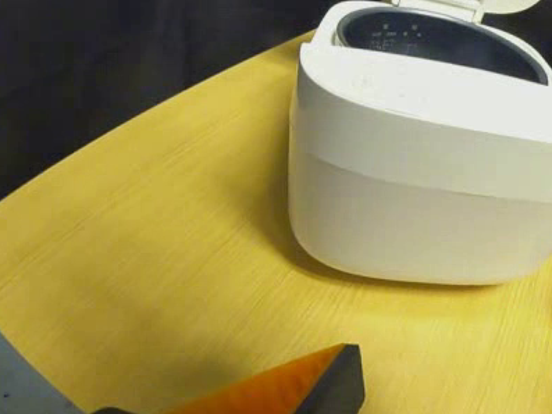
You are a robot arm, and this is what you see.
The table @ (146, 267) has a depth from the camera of 35.6 centimetres.
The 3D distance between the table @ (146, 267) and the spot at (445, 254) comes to 23.6 centimetres.
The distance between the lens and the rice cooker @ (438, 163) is 23.0 centimetres.
